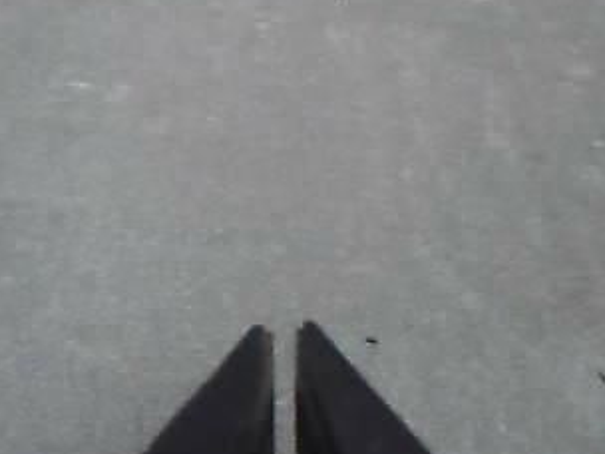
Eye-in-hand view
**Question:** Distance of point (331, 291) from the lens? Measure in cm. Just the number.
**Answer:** 29.6

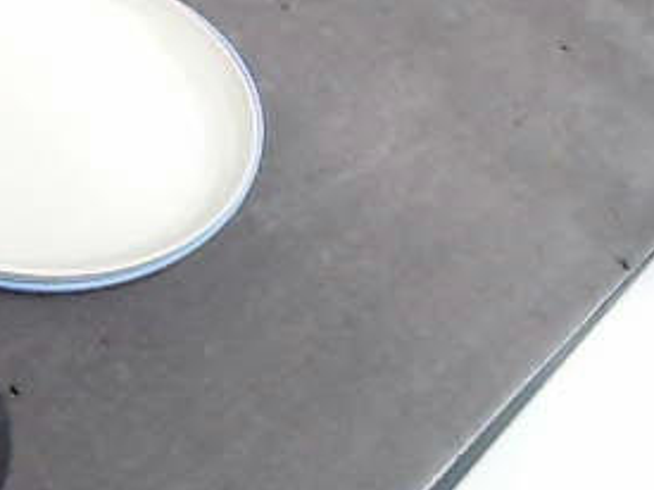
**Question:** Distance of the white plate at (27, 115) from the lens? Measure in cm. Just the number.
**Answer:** 54.6

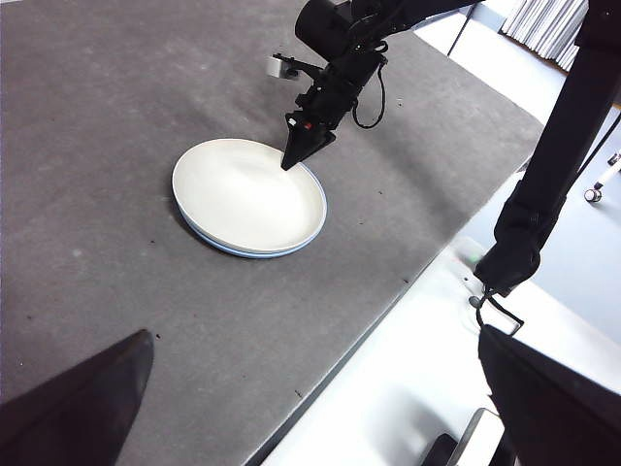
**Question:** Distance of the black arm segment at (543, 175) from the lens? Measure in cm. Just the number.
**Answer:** 51.9

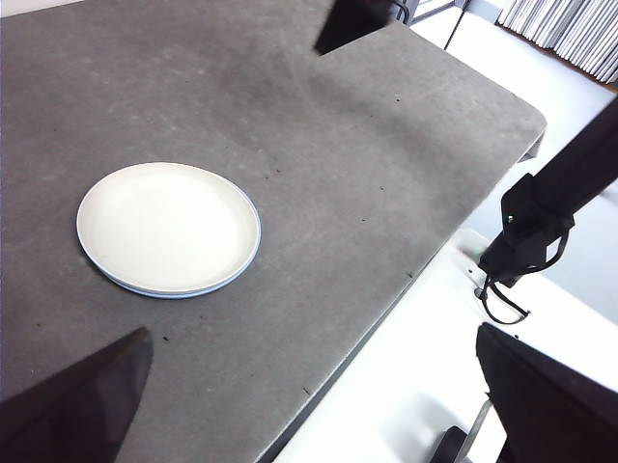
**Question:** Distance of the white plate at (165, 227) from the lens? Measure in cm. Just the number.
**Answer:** 54.2

